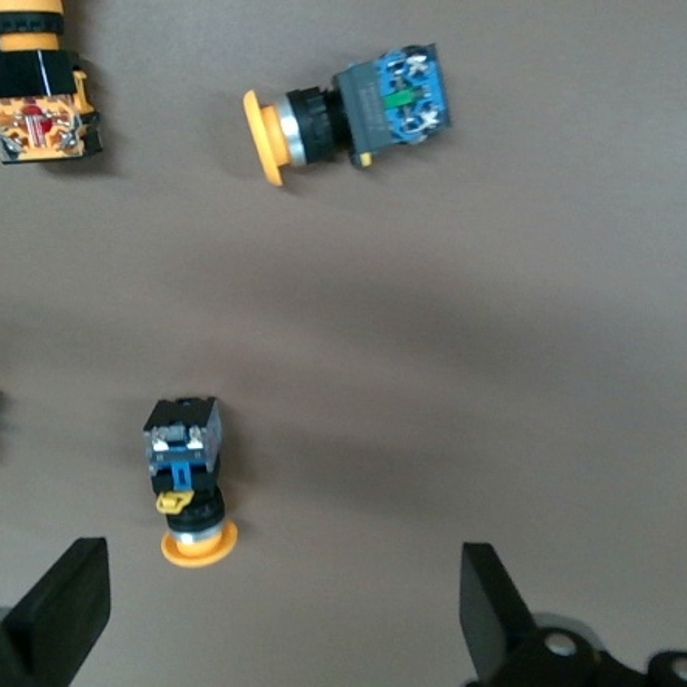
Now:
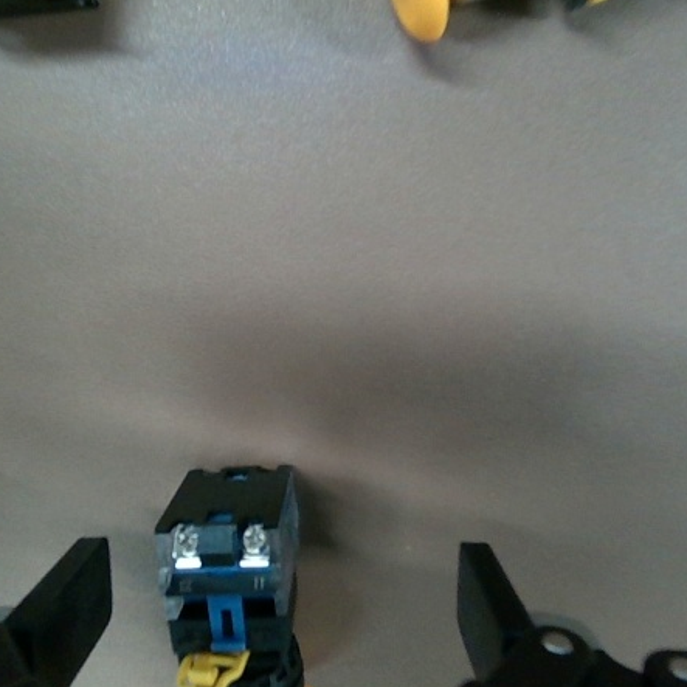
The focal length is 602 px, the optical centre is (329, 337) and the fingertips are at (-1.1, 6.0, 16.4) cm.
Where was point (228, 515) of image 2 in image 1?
[180, 422]
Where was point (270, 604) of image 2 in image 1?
[204, 466]
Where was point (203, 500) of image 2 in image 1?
[167, 414]
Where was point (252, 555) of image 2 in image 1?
[194, 442]
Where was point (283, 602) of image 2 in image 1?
[210, 465]
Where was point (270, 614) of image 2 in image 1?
[204, 471]
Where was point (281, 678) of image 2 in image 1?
[211, 507]
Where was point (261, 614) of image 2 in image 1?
[199, 472]
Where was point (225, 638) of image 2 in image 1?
[181, 483]
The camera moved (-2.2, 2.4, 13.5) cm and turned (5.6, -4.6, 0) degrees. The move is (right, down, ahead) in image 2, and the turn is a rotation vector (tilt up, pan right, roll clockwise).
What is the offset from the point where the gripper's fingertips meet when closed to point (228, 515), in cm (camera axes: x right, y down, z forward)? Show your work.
Same point in image 1: (180, 422)
Lens distortion: small
Corrected for the turn = (180, 422) rotated by (-5.6, 4.6, 0) degrees = (228, 481)
Disparity in y = 481 − 515 = -34 px
Pixels from centre = 481 − 337 = 144 px
Depth = (focal length × move down − pixels from centre × move ahead) / disparity = (602 × 2.4 − 144 × 13.5) / (-34) = (1444.8 − 1944) / (-34) = -499.2 / (-34) = 14.7 cm
Right of the camera = (x − centre x) × depth / focal length = (228 − 329) × 14.7 / 602 = -2.5 cm
Down from the camera = (y − centre y) × depth / focal length = (515 − 337) × 14.7 / 602 = 4.3 cm
Offset = (right, down, depth) − fingertips = (-2.5, 4.3, 14.7) − (-1.1, 6.0, 16.4) = (-1.4, -1.7, -1.7) cm
Between the fingers? no
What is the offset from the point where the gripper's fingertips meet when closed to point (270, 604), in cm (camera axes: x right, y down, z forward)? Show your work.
Same point in image 1: (204, 466)
Lens distortion: small
Corrected for the turn = (204, 466) rotated by (-5.6, 4.6, 0) degrees = (251, 527)
Disparity in y = 527 − 604 = -77 px
Pixels from centre = 527 − 337 = 190 px
Depth = (focal length × move down − pixels from centre × move ahead) / disparity = (602 × 2.4 − 190 × 13.5) / (-77) = (1444.8 − 2565) / (-77) = -1120.2 / (-77) = 14.5 cm
Right of the camera = (x − centre x) × depth / focal length = (270 − 329) × 14.5 / 602 = -1.4 cm
Down from the camera = (y − centre y) × depth / focal length = (604 − 337) × 14.5 / 602 = 6.4 cm
Offset = (right, down, depth) − fingertips = (-1.4, 6.4, 14.5) − (-1.1, 6.0, 16.4) = (-0.3, 0.4, -1.9) cm
Between the fingers? yes
